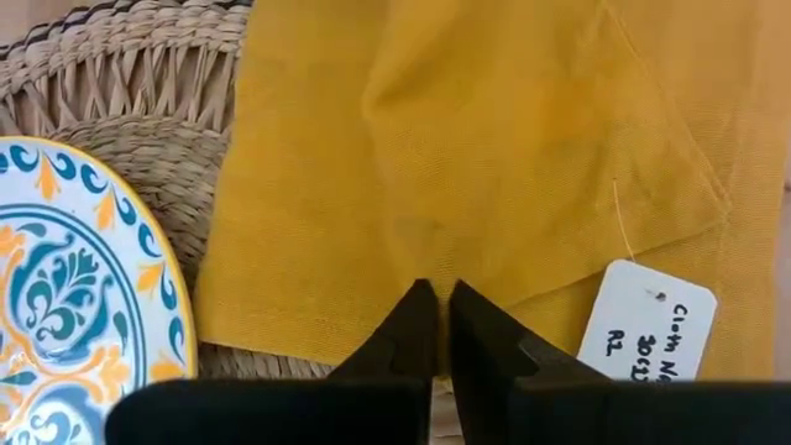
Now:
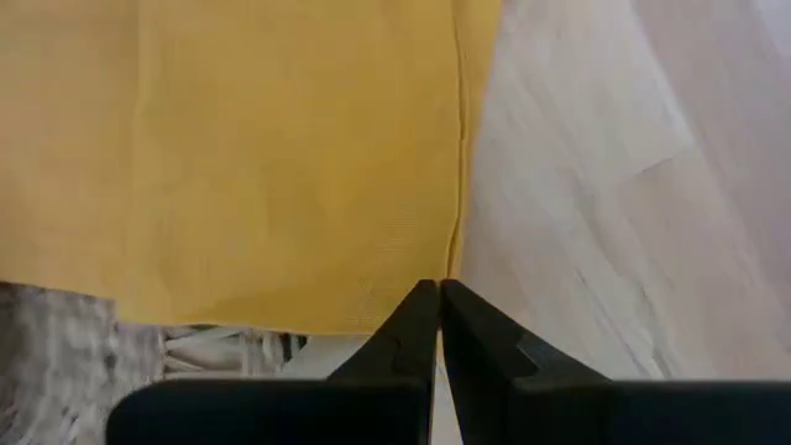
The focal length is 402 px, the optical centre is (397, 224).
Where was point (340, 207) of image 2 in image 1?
out of view
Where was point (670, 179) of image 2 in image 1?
out of view
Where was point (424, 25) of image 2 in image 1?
out of view
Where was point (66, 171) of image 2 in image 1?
[321, 329]
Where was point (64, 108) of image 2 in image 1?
[347, 263]
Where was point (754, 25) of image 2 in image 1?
out of view
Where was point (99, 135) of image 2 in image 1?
[371, 306]
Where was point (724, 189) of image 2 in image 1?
out of view
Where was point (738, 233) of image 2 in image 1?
out of view
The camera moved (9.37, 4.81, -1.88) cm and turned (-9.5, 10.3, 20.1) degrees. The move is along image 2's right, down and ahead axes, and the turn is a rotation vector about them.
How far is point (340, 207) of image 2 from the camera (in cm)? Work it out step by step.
In image 1: out of view, so can't triangulate
Depth by eye ≈ 15.9 cm
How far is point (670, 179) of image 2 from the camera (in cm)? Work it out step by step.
In image 1: out of view, so can't triangulate
Depth by eye ≈ 16.0 cm
